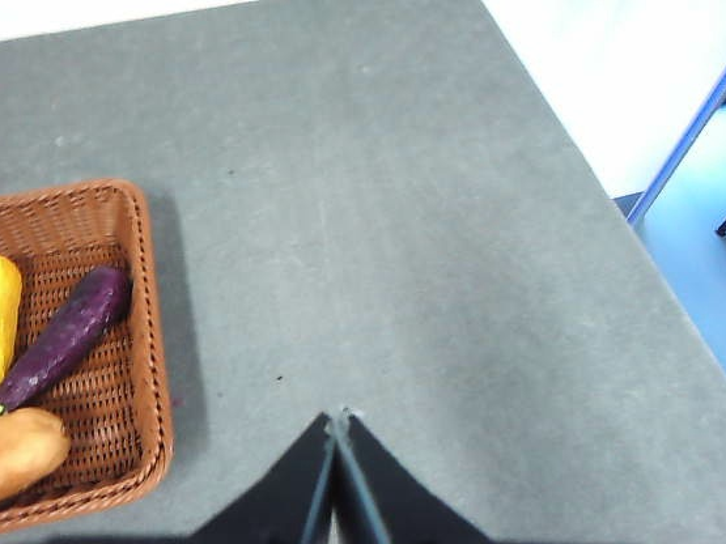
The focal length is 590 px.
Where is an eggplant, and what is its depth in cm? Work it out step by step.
Pixel: (94, 306)
Opposite edges: (35, 341), (68, 373)
Size in pixels = sqrt((68 - 35)**2 + (373 - 341)**2) = 46 px
True size ~ 3.4 cm
Distance from the camera = focal length * true size / size in pixels = 590 * 3.4 / 46 = 43.6 cm
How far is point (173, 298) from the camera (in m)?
0.537
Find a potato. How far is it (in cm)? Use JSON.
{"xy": [1, 454], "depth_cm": 39.5}
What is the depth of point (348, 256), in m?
0.567
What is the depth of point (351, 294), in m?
0.546
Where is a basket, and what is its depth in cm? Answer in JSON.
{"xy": [58, 232], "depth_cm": 53.4}
